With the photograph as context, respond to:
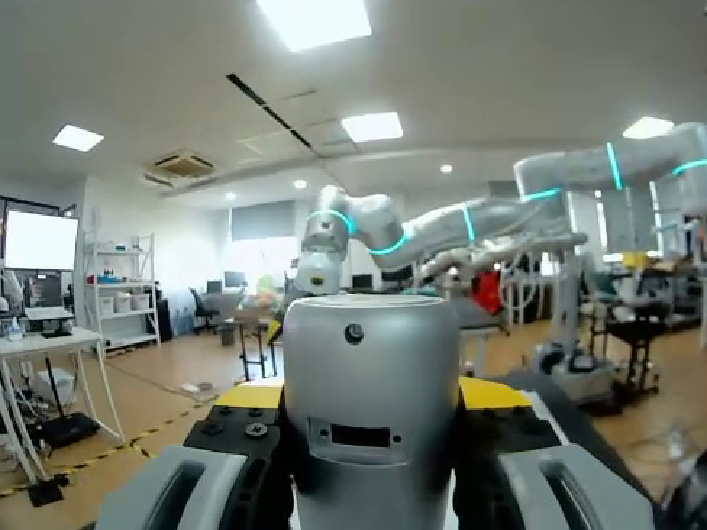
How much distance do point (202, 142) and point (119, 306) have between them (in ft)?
8.673

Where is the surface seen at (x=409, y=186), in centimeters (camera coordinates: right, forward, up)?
(96.0, 514.6, 136.9)

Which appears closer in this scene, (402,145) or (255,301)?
(255,301)

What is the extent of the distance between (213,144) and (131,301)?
8.812 feet

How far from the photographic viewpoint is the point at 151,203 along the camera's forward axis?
4.468m

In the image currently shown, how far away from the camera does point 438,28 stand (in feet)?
5.173

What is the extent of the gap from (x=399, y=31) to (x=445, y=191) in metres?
3.653

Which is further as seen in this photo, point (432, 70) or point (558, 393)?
point (432, 70)

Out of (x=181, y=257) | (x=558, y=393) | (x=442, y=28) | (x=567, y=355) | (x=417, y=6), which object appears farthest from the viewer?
(x=181, y=257)

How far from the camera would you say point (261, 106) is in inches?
100.03

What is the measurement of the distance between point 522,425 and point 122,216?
5.437 m

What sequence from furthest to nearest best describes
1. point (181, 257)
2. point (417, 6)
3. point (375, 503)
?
point (181, 257) > point (417, 6) > point (375, 503)

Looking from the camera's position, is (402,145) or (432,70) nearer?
(432,70)

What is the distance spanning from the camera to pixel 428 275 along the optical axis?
1.741 meters

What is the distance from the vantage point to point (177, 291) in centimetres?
498.3

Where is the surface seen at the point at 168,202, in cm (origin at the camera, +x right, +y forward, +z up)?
(-344.2, 486.3, 110.4)

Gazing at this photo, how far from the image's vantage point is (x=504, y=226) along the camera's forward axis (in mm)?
611

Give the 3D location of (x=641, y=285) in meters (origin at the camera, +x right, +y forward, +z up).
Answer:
(2.472, 1.783, -0.233)

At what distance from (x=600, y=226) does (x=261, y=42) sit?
560.1 cm

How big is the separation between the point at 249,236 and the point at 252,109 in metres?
3.291

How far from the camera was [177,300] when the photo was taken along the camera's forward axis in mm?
4958

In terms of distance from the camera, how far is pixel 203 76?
1.905 metres

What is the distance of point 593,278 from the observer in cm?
199.4
